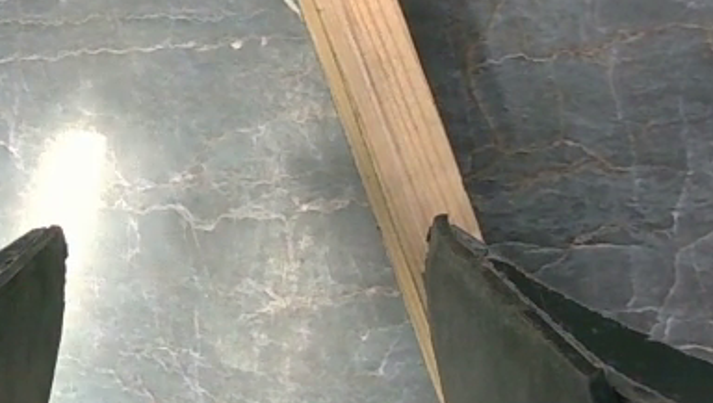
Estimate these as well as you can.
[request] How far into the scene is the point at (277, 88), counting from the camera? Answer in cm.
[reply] The camera is 18.7 cm from the point at (277, 88).
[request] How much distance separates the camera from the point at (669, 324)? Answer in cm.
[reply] The point at (669, 324) sits about 16.8 cm away.
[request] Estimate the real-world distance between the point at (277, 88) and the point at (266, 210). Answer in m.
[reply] ~0.030 m
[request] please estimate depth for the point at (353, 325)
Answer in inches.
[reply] About 7.5 in.
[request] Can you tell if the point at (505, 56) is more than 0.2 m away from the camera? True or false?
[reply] false
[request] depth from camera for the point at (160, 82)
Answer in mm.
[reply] Roughly 197 mm from the viewpoint.
